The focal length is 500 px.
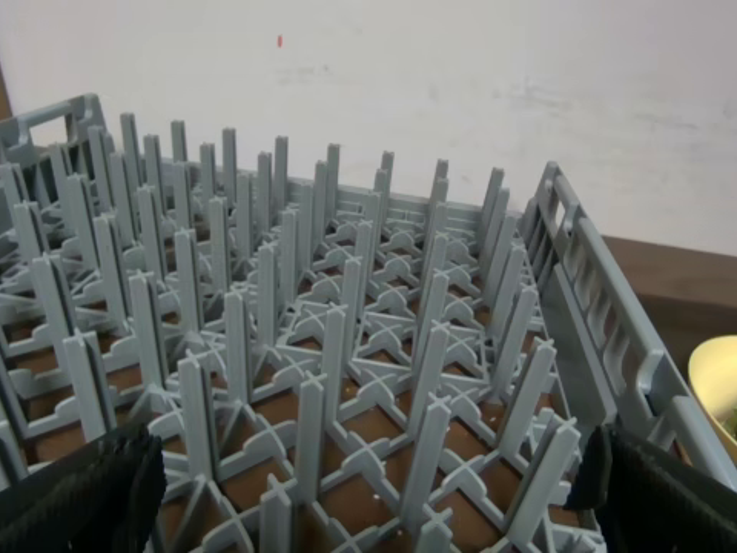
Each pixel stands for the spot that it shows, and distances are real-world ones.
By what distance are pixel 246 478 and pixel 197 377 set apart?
78 mm

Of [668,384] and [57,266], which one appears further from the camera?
[57,266]

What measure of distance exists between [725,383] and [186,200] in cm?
44.9

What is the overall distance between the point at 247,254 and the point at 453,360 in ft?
0.658

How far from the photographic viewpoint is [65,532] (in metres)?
0.068

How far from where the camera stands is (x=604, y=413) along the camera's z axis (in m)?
0.276

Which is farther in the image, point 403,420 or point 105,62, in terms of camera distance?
point 105,62

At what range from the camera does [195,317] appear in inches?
13.27

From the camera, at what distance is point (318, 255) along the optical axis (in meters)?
0.469

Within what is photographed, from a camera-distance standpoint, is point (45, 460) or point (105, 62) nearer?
point (45, 460)

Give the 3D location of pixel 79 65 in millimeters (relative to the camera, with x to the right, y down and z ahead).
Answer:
(-344, -251, 587)

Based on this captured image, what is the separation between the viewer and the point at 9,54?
592 millimetres

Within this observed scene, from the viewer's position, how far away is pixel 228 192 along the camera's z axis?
538 millimetres

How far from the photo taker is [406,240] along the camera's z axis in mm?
492

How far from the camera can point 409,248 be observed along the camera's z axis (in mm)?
487

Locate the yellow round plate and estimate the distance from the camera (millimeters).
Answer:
(723, 377), 376 millimeters

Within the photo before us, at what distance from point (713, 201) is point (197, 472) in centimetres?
60.7

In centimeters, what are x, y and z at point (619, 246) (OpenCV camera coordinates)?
(29.4, -3.5, 58.3)
